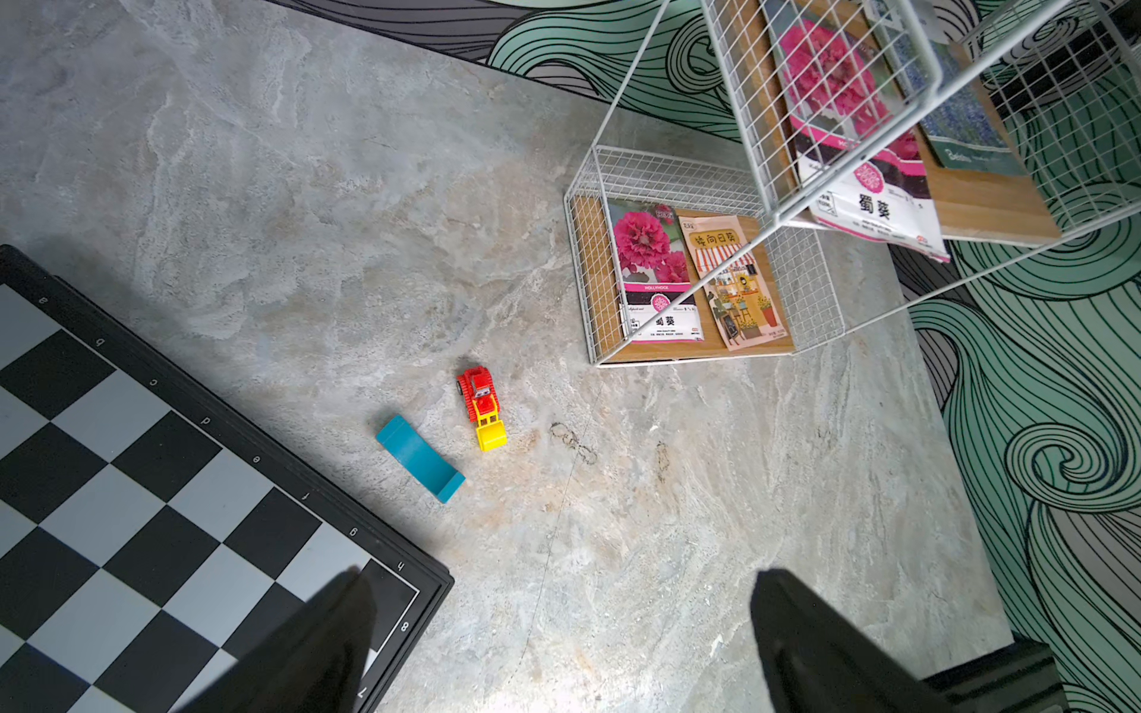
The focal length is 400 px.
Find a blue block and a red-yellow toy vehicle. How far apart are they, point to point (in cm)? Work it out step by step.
Blue block: pixel (398, 437), depth ~ 33.0 cm
Red-yellow toy vehicle: pixel (477, 387), depth ~ 35.2 cm
Gap in the image plane ~ 7.1 cm
Depth gap = 35.2 - 33.0 = 2.2 cm
Total distance = sqrt(gap in the image plane**2 + depth gap**2) = sqrt(7.1**2 + 2.2**2) = 7.4 cm
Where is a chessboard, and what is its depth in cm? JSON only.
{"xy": [176, 533], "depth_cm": 24.9}
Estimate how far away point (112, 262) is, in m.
0.306
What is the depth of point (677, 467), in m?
0.441
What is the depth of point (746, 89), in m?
0.233
